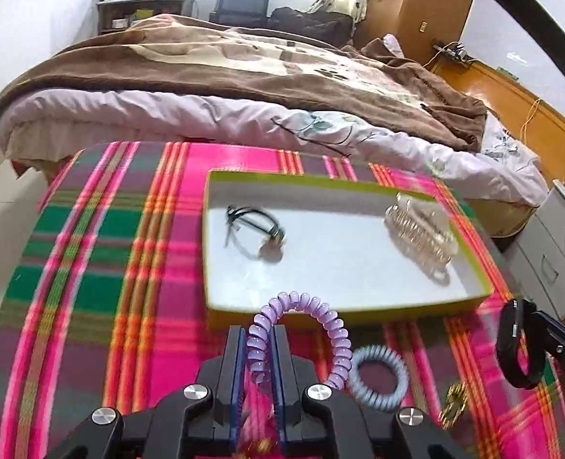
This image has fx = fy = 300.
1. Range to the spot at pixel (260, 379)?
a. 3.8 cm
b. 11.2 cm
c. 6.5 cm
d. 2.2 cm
b.
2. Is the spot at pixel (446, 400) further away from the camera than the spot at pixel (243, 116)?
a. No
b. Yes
a.
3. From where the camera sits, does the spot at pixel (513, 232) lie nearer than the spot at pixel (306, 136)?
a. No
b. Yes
a.
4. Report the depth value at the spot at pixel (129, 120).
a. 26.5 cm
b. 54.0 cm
b.
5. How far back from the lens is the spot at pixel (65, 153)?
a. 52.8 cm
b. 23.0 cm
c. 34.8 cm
a.
